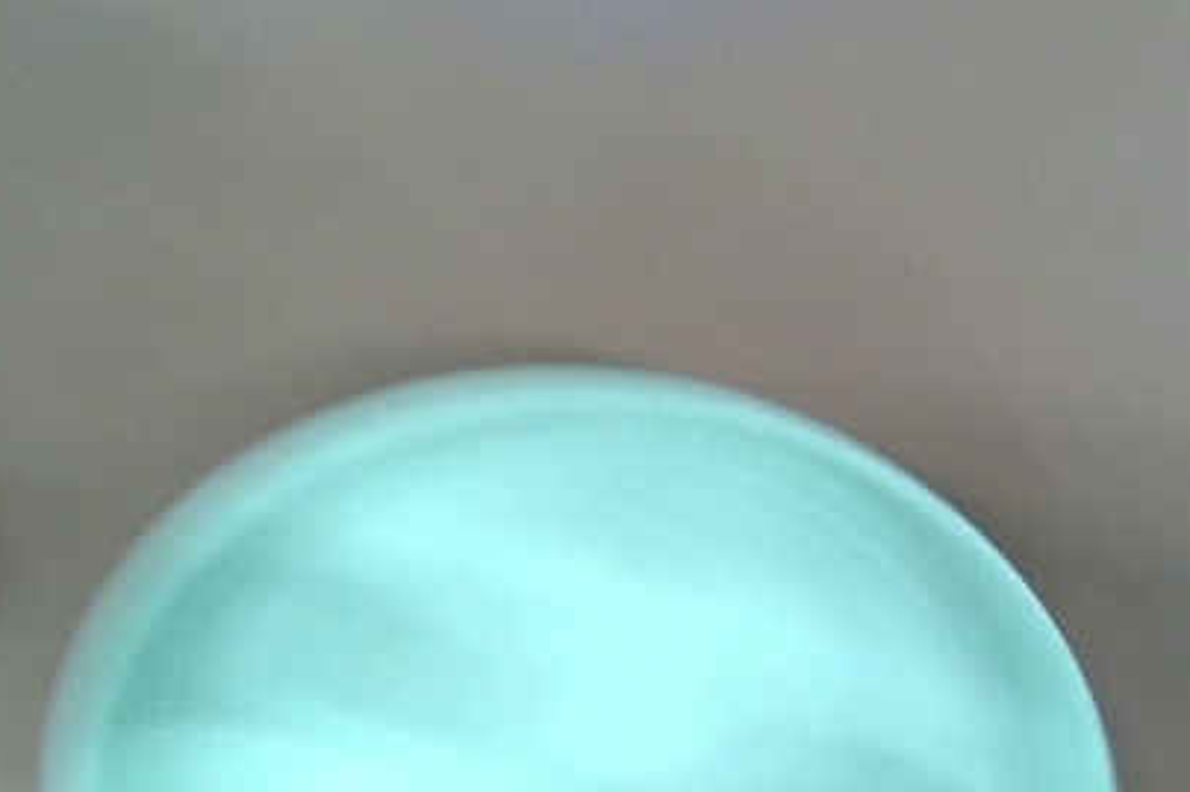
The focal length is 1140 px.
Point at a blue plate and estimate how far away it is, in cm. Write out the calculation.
Pixel: (481, 616)
Edges: (50, 724), (1093, 715)
Size in the image = √((1093 - 50)² + (724 - 715)²) = 1043 px
Real size ≈ 20.7 cm
Distance from the camera = focal length × real size / size in the image = 1140 × 20.7 / 1043 = 22.6 cm
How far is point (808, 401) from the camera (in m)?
0.211
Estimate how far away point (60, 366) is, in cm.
20.6
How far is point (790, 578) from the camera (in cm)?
21.4
